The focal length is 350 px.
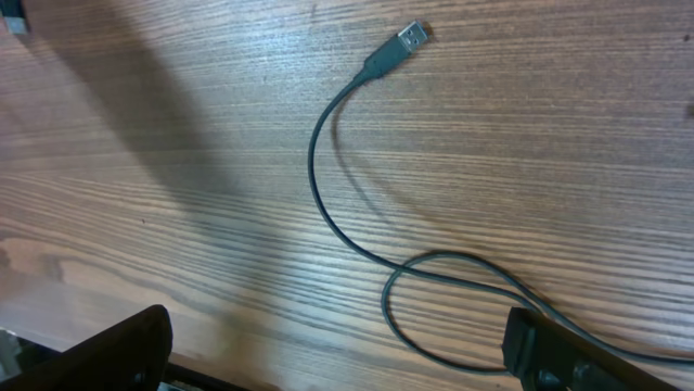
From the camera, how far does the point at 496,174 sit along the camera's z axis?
0.213 meters

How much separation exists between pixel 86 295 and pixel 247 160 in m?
0.348

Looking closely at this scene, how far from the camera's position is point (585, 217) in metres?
0.202

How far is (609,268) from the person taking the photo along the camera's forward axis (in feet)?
0.677

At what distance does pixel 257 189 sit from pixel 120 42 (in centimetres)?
16.6

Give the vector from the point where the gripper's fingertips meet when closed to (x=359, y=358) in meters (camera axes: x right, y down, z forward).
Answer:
(0.014, 0.109, 0.212)

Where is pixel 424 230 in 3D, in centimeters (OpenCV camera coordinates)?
(5.6, 2.5, 24.3)

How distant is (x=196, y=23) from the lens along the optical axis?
0.835ft

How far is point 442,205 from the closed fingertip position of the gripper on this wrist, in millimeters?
154

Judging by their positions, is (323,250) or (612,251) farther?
(323,250)

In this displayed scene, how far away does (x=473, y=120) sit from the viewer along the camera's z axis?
207mm

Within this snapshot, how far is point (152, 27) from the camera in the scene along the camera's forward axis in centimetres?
27.0

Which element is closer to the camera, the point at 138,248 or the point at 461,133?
the point at 461,133

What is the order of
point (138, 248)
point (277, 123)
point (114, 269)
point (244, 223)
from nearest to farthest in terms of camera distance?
point (277, 123) < point (244, 223) < point (138, 248) < point (114, 269)

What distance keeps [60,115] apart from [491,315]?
1.418 feet

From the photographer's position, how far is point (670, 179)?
181 mm

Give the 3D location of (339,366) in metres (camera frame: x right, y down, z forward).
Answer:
(-0.003, 0.156, 0.319)

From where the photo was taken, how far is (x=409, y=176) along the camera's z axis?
23.4 cm

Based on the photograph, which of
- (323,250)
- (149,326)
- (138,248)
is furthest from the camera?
(138,248)

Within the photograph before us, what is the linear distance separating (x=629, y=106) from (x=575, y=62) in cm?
3.5

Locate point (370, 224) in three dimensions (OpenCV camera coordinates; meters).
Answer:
(0.020, 0.021, 0.257)

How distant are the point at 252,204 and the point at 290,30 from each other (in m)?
0.138

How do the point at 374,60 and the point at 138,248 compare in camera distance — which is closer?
the point at 374,60

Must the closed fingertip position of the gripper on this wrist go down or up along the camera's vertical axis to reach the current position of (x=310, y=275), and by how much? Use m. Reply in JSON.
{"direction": "down", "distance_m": 0.032}

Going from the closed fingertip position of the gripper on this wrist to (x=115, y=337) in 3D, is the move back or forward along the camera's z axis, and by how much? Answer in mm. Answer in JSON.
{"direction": "back", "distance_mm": 23}

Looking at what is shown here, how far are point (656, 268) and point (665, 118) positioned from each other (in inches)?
3.34

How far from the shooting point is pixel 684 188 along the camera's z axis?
0.180m
